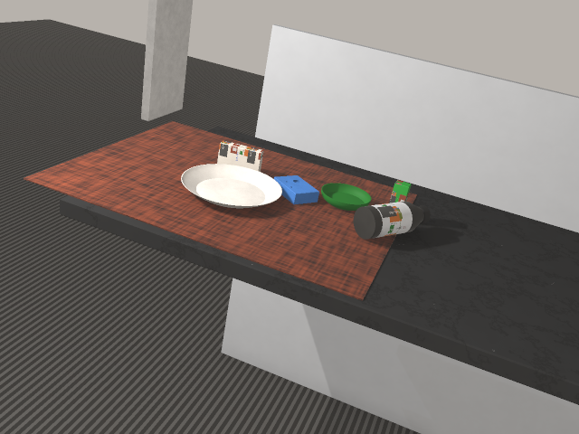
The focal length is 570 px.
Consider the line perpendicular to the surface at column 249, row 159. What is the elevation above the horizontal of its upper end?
0°.
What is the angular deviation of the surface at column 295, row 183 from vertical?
88°.
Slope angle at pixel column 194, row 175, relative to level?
32°.
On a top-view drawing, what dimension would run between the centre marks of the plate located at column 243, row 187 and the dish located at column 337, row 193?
20.5cm.
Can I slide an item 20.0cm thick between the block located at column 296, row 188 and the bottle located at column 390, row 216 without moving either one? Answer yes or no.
No.
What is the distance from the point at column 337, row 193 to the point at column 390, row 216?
16.9cm.
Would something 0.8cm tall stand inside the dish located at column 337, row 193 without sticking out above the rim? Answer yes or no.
Yes.
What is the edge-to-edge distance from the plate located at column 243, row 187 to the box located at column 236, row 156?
0.8cm.
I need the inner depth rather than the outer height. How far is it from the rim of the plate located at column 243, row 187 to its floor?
1.6cm.
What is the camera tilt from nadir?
65°.
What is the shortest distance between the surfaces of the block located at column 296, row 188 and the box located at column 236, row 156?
4.2cm.
